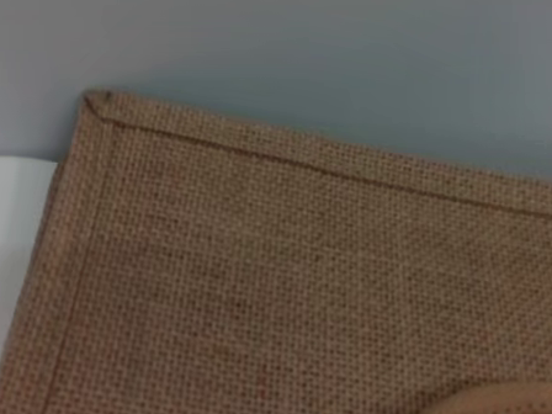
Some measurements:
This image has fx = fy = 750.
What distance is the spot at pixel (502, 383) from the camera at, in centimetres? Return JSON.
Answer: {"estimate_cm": 24.5}
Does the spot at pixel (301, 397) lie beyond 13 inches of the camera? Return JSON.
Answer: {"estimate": false}
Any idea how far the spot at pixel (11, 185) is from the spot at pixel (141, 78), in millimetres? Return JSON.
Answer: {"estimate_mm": 64}
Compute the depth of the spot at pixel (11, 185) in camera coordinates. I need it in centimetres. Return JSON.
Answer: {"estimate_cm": 27.7}
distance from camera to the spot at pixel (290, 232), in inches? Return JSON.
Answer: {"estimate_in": 10.5}
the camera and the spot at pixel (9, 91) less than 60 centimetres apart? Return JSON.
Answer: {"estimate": true}
